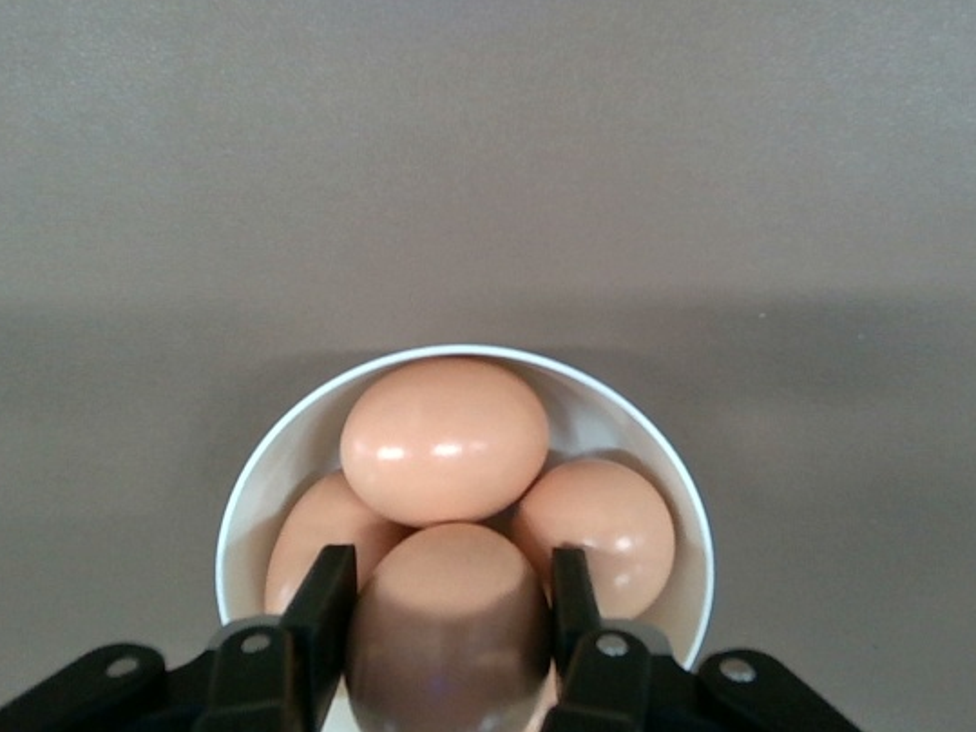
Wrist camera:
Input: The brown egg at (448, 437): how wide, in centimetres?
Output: 5.0 centimeters
